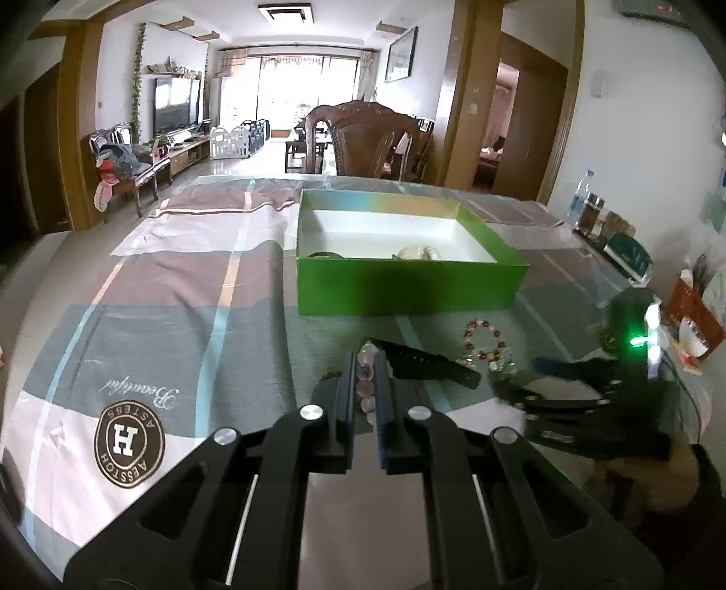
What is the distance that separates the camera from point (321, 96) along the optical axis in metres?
4.692

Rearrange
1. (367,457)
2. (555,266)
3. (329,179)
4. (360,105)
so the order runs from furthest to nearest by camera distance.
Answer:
(360,105), (329,179), (555,266), (367,457)

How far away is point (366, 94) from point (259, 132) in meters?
2.336

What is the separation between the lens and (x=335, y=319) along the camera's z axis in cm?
29.3

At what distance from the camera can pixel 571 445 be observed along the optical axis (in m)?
0.123

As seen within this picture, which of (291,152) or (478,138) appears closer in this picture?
(478,138)

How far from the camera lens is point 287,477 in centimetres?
4.8

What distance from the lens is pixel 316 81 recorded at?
445.3 cm

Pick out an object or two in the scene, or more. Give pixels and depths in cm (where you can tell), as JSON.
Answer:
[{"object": "striped cloth", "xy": [182, 282], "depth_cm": 30.2}, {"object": "open green box", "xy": [411, 282], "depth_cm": 28.1}, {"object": "pale pink bead bracelet", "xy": [366, 384]}, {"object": "wooden chair", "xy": [363, 136], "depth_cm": 95.2}]

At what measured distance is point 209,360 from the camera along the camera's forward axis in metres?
0.222

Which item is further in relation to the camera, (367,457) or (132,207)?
(132,207)

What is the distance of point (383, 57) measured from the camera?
3.922 metres

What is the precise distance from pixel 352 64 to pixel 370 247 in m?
5.921

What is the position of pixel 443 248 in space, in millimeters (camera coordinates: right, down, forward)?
(135, -66, 455)

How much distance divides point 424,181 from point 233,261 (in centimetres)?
247.9

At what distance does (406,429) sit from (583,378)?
9.37 inches

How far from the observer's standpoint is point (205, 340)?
9.44 inches

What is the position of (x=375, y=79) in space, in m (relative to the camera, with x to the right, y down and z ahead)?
(0.256, -4.280, 4.565)
